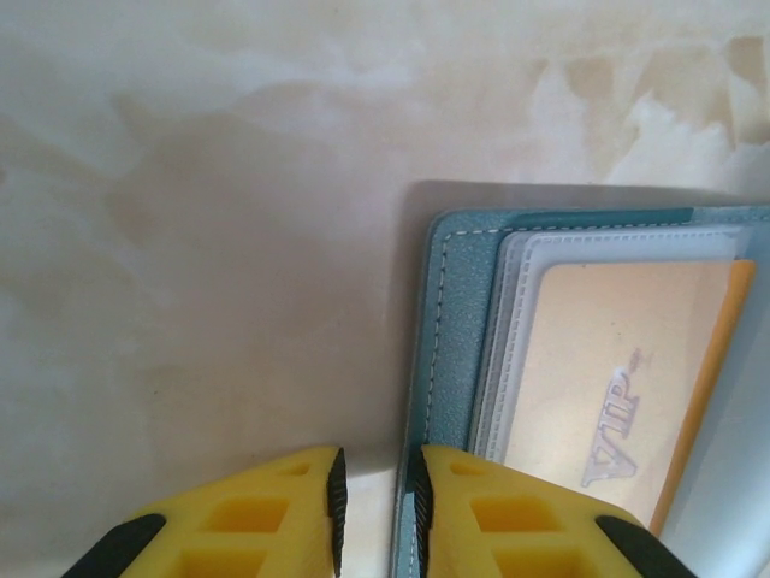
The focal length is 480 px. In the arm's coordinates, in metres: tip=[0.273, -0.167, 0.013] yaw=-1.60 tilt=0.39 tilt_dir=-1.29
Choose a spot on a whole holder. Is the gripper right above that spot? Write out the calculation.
Whole holder: pixel (451, 349)
Going straight down, the gripper lands at: (378, 460)
Error right in the image ≈ 0.012 m
Error up in the image ≈ 0.026 m
Image right, in the arm's axes = (cos(yaw), sin(yaw)) = (cos(-1.60), sin(-1.60)) = (-0.029, -1.000)
Image up, in the arm's axes = (-sin(yaw), cos(yaw)) = (1.000, -0.029)
Move = error right * image right + error up * image up = 0.012 * (-0.029, -1.000) + 0.026 * (1.000, -0.029) = (0.026, -0.013) m
New position = tip + move = (0.273, -0.167) + (0.026, -0.013) = (0.299, -0.180) m
Distance to move = sqrt(0.026^2 + (-0.013)^2) = 0.029 m
Lined up (within 0.02 m)? 0.029 >= 0.02, so no
